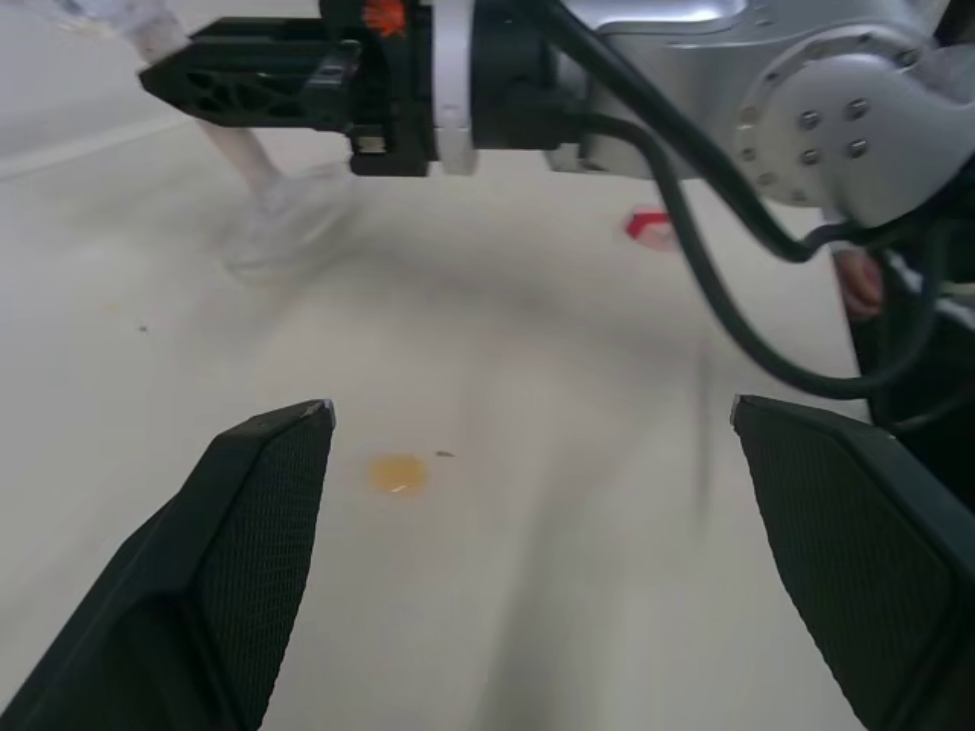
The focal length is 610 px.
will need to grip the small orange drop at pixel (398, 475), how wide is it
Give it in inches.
0.7 in
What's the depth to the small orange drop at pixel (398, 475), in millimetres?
193 mm
